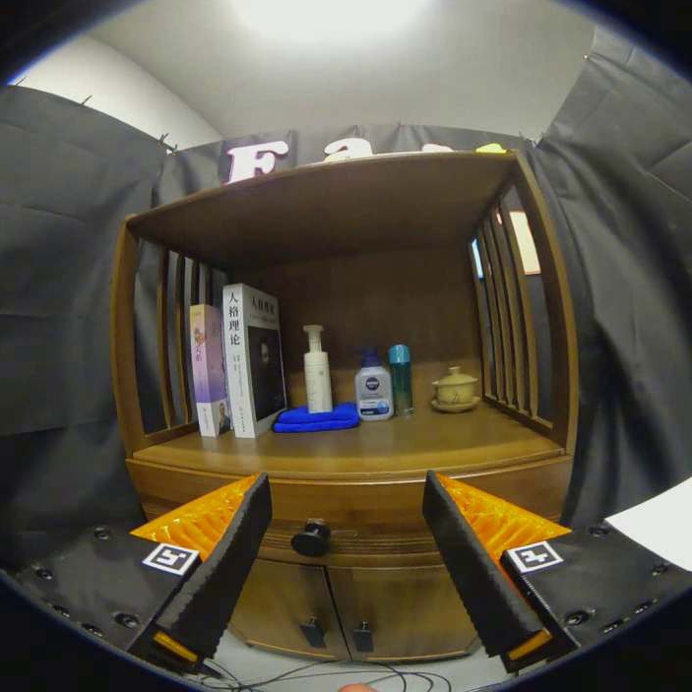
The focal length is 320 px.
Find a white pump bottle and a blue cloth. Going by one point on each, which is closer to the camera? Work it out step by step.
White pump bottle: at (317, 358), depth ≈ 56.2 cm
Blue cloth: at (294, 422), depth ≈ 49.4 cm
Compare the depths: 49.4 < 56.2
Closer to the camera: blue cloth
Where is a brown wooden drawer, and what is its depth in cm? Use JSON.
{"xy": [369, 511], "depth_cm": 28.9}
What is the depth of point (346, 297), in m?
0.666
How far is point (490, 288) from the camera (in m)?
0.515
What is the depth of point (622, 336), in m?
0.734
